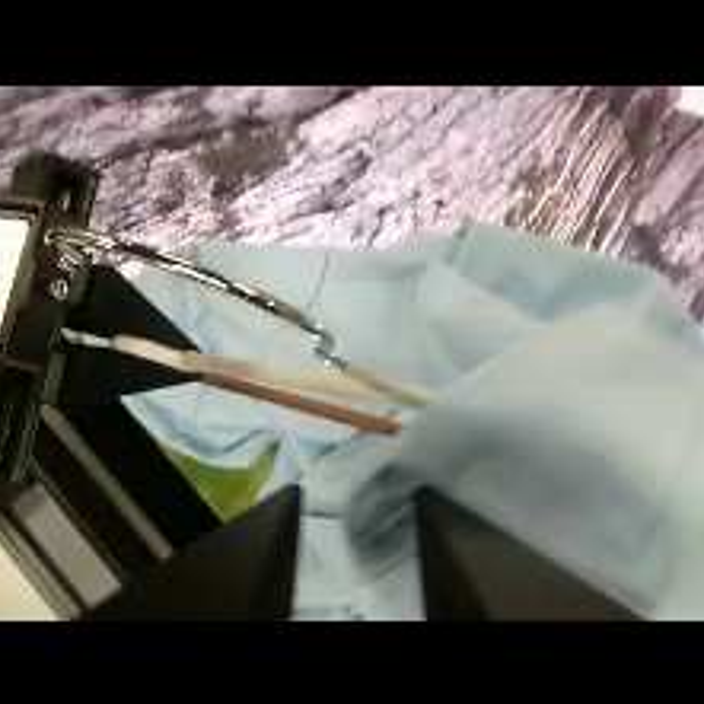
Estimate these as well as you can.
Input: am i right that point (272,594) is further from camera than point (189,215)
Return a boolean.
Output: False
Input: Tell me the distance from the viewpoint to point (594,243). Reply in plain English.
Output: The range from the camera to point (594,243) is 21.5 inches.
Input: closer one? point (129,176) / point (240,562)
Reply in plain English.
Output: In the comparison between point (129,176) and point (240,562), the closer to the camera is point (240,562).
